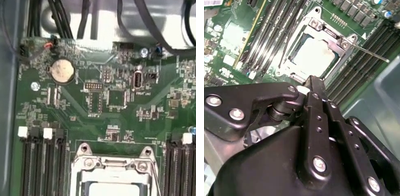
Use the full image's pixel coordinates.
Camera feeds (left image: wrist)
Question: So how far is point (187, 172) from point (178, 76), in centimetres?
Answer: Somewhere around 8.5 centimetres.

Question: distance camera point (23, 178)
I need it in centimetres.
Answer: Roughly 22.7 centimetres from the viewpoint.

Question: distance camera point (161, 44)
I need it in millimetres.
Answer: Depth: 210 millimetres.

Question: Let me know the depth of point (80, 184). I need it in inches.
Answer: About 8.8 inches from the camera.

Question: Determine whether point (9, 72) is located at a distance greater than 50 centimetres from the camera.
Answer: no

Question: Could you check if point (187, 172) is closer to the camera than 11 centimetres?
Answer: no

